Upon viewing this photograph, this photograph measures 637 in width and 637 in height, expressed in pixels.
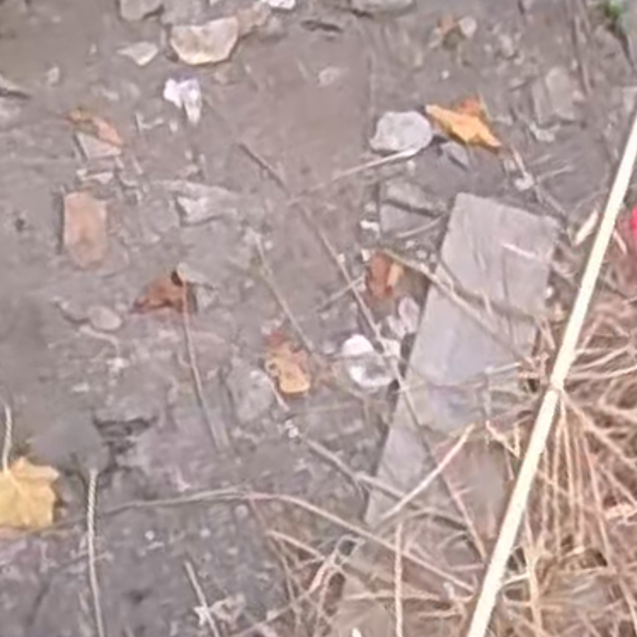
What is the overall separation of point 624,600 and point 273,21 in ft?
2.336

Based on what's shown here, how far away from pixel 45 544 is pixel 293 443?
0.722 feet

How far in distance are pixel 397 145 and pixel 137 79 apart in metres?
0.267

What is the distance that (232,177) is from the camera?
1.205 metres

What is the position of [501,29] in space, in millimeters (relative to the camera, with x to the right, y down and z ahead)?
(202, -318, 1380)

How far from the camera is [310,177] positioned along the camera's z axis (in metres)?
1.227

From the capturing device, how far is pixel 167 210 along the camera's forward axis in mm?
1155

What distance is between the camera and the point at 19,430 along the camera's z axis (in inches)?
39.85

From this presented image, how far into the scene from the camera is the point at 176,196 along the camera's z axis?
1167mm

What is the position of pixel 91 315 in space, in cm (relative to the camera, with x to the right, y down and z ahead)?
(-19.6, -0.2, 107.1)

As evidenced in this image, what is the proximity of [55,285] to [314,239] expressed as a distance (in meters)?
0.251

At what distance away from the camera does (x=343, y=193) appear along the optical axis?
122.4 cm

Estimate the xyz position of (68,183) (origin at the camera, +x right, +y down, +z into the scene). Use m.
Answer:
(-0.230, -0.124, 1.151)

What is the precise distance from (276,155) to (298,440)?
1.061 feet

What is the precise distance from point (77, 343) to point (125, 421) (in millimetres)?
84

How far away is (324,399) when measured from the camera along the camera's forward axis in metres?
1.072

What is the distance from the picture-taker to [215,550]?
0.977m

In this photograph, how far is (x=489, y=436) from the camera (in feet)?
3.372
